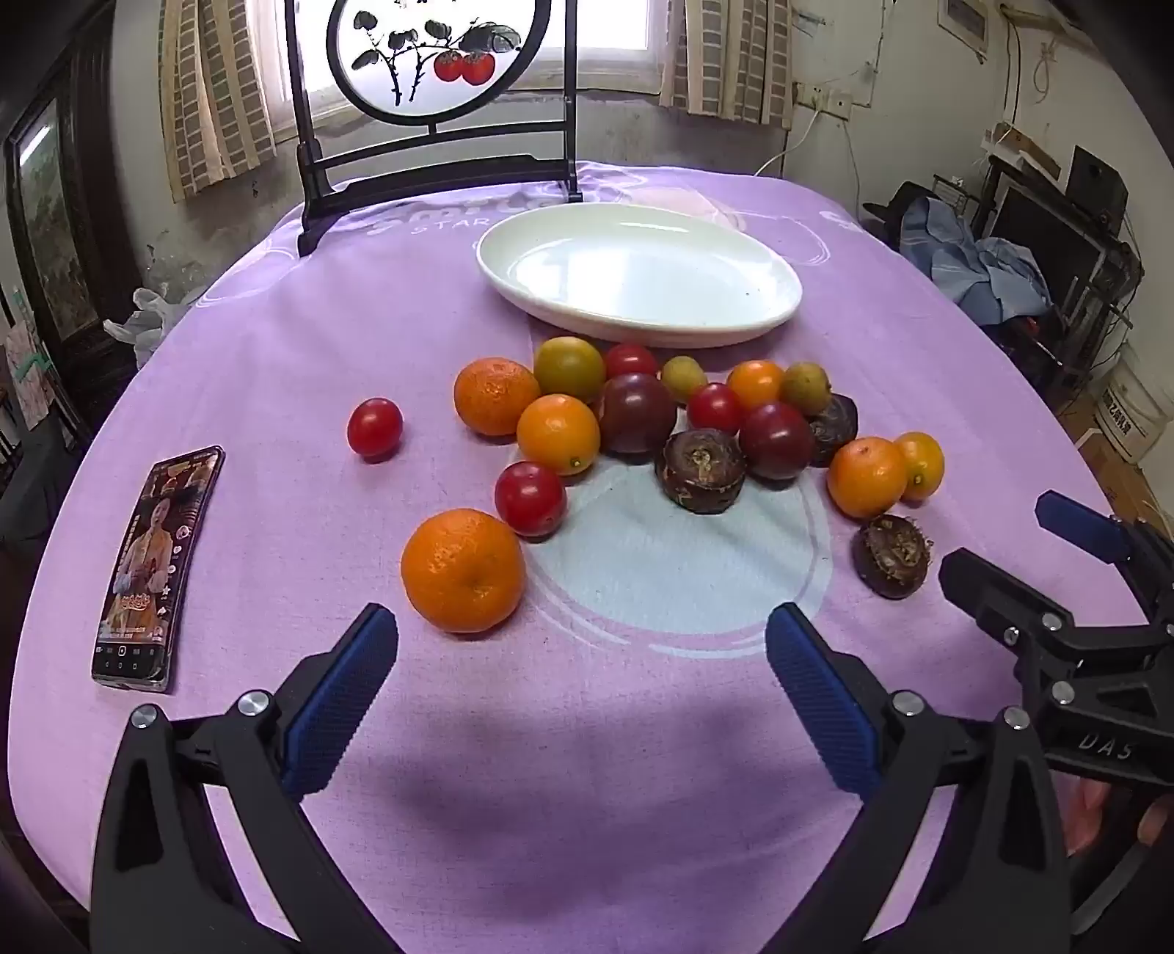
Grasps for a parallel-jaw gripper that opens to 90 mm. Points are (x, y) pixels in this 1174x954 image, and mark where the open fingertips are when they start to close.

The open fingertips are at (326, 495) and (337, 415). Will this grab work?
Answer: No

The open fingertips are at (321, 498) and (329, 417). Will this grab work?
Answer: No

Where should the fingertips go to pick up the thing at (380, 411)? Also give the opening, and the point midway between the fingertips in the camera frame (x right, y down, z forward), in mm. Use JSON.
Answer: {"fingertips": [[335, 459], [422, 415]], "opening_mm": 52, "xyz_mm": [-105, -24, 218]}

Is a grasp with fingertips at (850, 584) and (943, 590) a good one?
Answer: No

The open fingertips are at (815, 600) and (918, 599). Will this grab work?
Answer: No

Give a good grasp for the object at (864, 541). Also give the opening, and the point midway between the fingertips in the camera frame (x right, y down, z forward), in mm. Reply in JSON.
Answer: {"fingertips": [[870, 427], [951, 525]], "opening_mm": 76, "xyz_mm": [186, -5, 203]}

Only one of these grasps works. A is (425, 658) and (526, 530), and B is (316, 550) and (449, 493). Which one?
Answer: A

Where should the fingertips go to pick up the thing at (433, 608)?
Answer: [[395, 624], [547, 551]]

